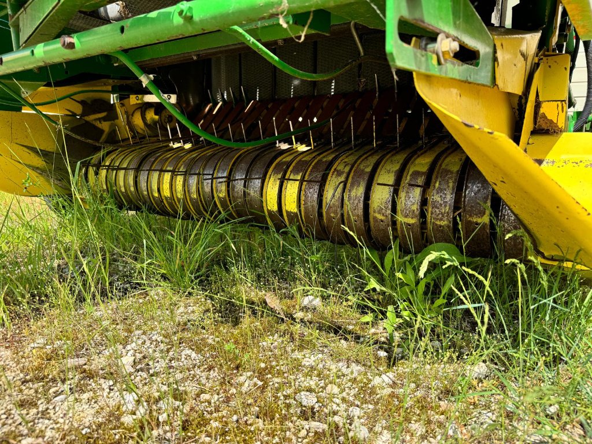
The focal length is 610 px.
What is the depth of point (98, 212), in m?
2.205
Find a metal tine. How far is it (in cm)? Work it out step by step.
Location: (423, 126)
Edge pixels: (423, 107), (424, 146)
Size in the image = sqrt((424 - 423)**2 + (146 - 107)**2) = 39 px
True size ~ 12.0 cm
Depth = focal length * true size / size in the image = 610 * 12.0 / 39 = 187.7 cm
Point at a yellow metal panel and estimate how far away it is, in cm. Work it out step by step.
Location: (514, 57)
Edge pixels: (511, 92), (515, 30)
Size in the image = sqrt((515 - 511)**2 + (92 - 30)**2) = 62 px
True size ~ 14.8 cm
Depth = focal length * true size / size in the image = 610 * 14.8 / 62 = 145.6 cm
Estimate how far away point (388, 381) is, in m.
1.464
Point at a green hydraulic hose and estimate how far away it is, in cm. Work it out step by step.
Location: (191, 124)
Edge pixels: (111, 54), (318, 127)
Size in the image = sqrt((318 - 111)**2 + (127 - 54)**2) = 219 px
True size ~ 62.1 cm
Depth = focal length * true size / size in the image = 610 * 62.1 / 219 = 173.0 cm
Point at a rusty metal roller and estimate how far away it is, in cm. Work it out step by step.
Location: (321, 191)
Edge pixels: (81, 170), (511, 212)
Size in the image = sqrt((511 - 81)**2 + (212 - 170)**2) = 432 px
True size ~ 131.5 cm
Depth = focal length * true size / size in the image = 610 * 131.5 / 432 = 185.7 cm
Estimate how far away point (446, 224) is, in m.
1.604
